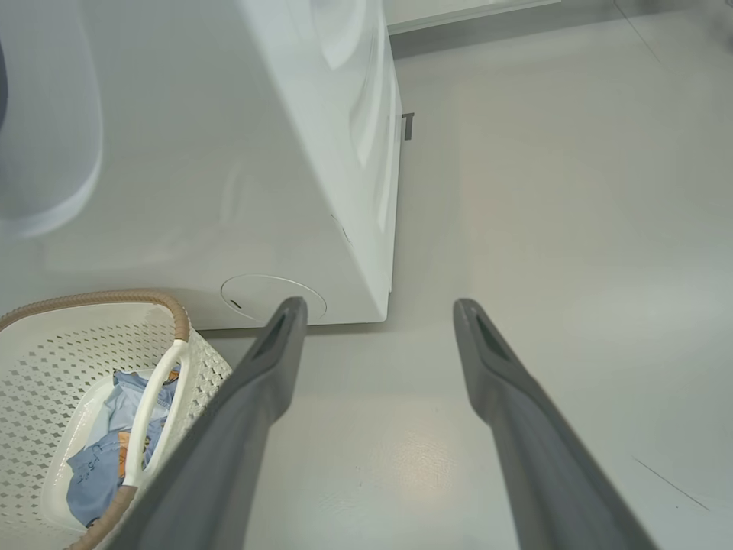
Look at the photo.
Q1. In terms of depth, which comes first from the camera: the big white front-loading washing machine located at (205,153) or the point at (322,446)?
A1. the big white front-loading washing machine located at (205,153)

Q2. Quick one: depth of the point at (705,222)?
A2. roughly 42.0 centimetres

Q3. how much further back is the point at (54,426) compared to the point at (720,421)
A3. roughly 12.0 centimetres

